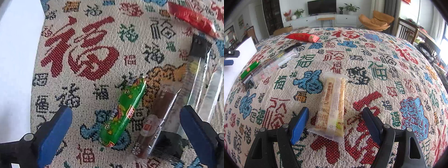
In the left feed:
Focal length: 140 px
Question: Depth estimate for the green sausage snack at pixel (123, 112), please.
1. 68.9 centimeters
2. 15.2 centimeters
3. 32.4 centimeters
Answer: 2

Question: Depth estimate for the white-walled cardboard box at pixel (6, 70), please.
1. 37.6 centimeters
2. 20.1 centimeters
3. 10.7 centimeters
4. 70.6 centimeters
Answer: 3

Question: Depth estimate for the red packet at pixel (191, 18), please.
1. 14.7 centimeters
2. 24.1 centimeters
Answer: 2

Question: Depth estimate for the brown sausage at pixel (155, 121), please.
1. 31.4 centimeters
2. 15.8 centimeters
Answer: 2

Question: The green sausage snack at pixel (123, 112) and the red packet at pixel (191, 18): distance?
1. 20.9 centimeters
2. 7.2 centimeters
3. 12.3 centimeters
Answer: 1

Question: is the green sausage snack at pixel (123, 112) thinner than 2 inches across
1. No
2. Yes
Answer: 2

